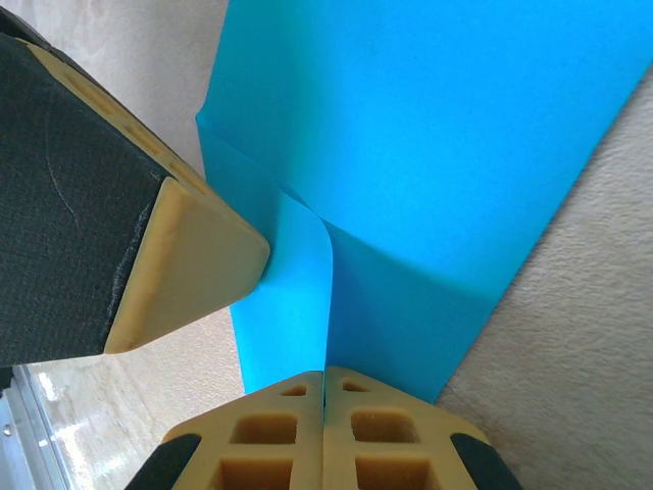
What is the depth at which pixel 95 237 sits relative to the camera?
0.07 meters

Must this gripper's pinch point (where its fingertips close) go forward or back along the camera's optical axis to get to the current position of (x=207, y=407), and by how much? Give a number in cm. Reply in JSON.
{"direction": "forward", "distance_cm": 4.0}

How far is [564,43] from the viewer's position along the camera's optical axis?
59 mm

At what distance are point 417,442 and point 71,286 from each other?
0.06m

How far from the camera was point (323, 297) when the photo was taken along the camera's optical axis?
0.306 feet

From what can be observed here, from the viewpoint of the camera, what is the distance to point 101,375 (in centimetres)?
19.4

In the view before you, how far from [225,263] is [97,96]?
0.04 meters

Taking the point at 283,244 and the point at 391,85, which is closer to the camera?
the point at 391,85

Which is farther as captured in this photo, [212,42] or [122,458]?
[122,458]

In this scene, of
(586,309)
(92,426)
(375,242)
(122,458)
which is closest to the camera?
(586,309)

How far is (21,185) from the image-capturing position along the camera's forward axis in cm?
6.1

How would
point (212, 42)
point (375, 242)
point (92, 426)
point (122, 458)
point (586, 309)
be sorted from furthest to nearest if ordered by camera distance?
point (92, 426), point (122, 458), point (212, 42), point (375, 242), point (586, 309)

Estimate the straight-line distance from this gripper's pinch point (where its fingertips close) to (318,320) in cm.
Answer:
1.6

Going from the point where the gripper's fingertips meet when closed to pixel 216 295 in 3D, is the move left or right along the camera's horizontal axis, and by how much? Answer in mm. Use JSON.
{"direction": "left", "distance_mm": 25}

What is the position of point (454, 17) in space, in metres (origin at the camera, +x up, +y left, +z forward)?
(0.039, -0.023, 0.069)

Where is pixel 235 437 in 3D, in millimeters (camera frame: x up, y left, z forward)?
(-32, 15, 66)

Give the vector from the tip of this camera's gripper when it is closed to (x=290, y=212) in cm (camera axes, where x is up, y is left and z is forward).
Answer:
(4.1, 0.9, 0.4)

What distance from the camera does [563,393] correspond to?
6.4 cm

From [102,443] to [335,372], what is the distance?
177mm

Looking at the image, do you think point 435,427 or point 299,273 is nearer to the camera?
point 435,427

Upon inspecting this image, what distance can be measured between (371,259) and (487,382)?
31mm

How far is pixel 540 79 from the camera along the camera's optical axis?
0.200 ft

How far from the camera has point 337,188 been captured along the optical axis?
0.290ft

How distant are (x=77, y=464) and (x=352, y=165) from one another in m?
0.26

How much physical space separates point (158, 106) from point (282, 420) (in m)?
0.11

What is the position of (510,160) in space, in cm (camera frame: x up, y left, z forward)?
(1.3, -3.0, 6.5)

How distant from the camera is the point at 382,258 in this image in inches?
3.25
